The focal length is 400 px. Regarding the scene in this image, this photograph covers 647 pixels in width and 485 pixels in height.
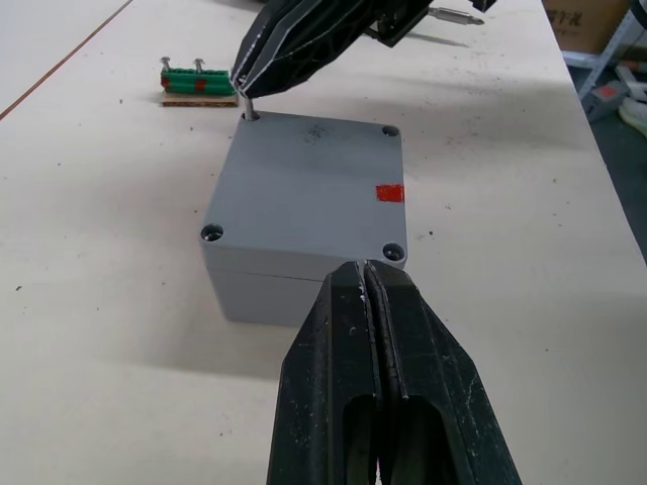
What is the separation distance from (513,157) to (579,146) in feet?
0.191

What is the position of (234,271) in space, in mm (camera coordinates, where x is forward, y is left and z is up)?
(141, 32, -11)

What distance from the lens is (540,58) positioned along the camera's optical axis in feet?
1.164

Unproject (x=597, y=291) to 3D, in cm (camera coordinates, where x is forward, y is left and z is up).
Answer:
(20.0, -13.9, -2.6)

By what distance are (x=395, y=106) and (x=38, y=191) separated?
228 mm

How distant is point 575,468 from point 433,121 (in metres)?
0.214

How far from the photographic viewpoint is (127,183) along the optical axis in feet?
0.718

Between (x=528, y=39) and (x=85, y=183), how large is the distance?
1.300 ft

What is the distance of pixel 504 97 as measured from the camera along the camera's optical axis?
0.307 metres

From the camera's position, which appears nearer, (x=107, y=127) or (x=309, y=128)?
(x=309, y=128)

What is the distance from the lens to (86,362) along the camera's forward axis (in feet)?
0.521

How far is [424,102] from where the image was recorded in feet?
0.956

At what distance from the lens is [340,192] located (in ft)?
0.482

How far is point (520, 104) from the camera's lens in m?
0.303

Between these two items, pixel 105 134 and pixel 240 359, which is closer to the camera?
pixel 240 359

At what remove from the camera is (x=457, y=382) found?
6.1 centimetres

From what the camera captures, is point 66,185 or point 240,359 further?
point 66,185

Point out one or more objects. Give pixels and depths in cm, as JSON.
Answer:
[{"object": "green terminal block", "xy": [195, 83], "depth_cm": 26.0}, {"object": "grey box", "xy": [259, 293], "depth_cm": 15.2}, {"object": "small metal screw", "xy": [249, 101], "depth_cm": 16.5}]
